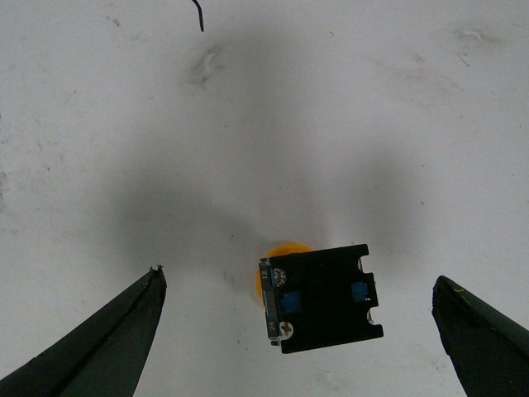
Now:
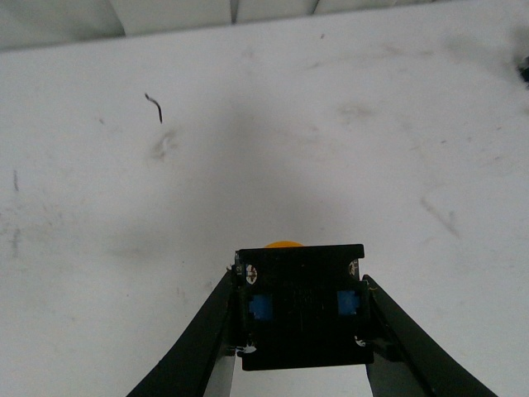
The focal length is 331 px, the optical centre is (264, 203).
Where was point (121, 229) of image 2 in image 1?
[147, 183]
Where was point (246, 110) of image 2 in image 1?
[324, 22]
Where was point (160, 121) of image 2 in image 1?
[201, 29]
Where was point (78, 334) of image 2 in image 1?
hidden
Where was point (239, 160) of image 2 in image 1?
[312, 95]
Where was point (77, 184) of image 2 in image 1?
[84, 114]
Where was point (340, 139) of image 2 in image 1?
[453, 77]
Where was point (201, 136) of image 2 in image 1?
[259, 55]
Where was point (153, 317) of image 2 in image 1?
[191, 307]
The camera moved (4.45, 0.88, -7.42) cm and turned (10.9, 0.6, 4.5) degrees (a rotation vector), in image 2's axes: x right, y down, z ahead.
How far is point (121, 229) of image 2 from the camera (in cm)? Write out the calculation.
In image 1: (147, 183)
Lens distortion: small
With the camera's turn undone = (147, 183) rotated by (-10.9, -0.6, -4.5) degrees = (143, 256)
Shift in y = 256 - 229 = 27 px
Pixels from centre = 256 - 203 = 53 px
Depth = (focal length * move down - pixels from centre * move ahead) / shift = (331 * 0.88 - 53 * (-7.42)) / 27 = (291.28 - (-393.26)) / 27 = 684.54 / 27 = 25.4 cm
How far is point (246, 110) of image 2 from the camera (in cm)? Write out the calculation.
In image 1: (324, 22)
Lens distortion: small
With the camera's turn undone = (324, 22) rotated by (-10.9, -0.6, -4.5) degrees = (305, 94)
Shift in x = 305 - 246 = 59 px
Pixels from centre = 305 - 264 = 41 px
Depth = (focal length * move right - pixels from centre * move ahead) / shift = (331 * 4.45 - 41 * (-7.42)) / 59 = (1472.95 - (-304.22)) / 59 = 1777.17 / 59 = 30.1 cm
